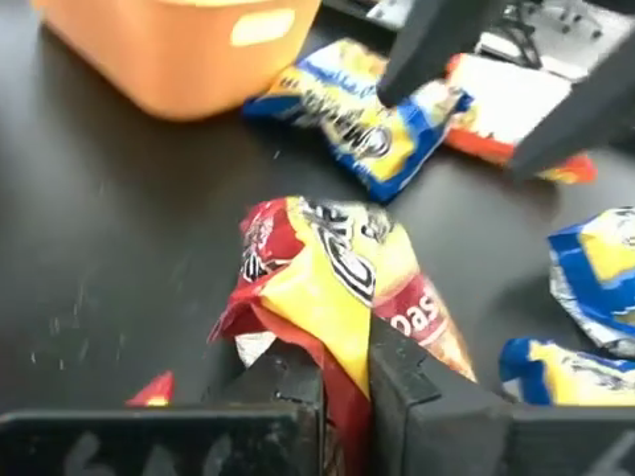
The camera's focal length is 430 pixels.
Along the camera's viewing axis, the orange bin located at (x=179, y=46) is 22 cm out.
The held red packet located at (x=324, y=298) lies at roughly 9 cm from the camera.
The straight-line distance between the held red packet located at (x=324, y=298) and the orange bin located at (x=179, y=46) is 19 cm.
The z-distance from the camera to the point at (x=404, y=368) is 7 cm.
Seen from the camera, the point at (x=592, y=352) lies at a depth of 23 cm.
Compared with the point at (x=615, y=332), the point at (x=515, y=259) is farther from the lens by 4 cm.
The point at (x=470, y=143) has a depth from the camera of 32 cm.
